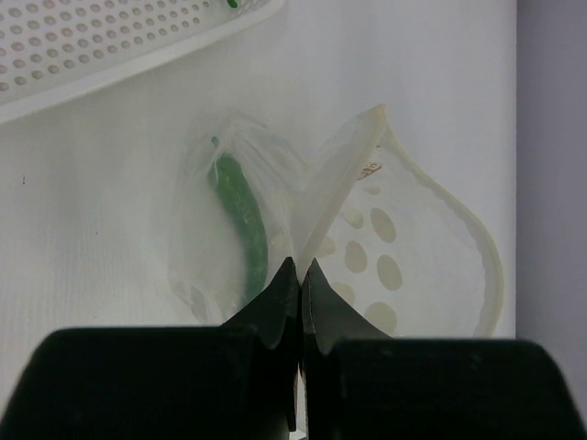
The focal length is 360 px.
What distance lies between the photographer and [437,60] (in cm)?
53.9

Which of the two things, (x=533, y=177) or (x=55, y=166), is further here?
(x=533, y=177)

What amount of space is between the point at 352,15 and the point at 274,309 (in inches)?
18.02

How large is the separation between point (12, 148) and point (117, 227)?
9.2cm

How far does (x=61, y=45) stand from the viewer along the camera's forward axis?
274mm

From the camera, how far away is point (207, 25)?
33.7cm

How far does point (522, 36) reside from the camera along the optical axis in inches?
27.81

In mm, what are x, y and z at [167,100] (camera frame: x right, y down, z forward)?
(-118, -108, 321)

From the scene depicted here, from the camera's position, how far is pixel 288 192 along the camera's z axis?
39.0 centimetres

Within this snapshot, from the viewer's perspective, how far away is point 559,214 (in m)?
0.654

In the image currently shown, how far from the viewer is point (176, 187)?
326mm

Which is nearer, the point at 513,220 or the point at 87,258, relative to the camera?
the point at 87,258

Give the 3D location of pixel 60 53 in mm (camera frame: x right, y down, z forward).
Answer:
(-184, -129, 273)

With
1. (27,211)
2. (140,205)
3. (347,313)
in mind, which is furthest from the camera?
(140,205)

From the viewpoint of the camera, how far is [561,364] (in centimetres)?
65.5

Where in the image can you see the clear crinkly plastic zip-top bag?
(422, 238)

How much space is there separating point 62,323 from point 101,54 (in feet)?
0.713

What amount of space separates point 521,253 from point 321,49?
1.877ft
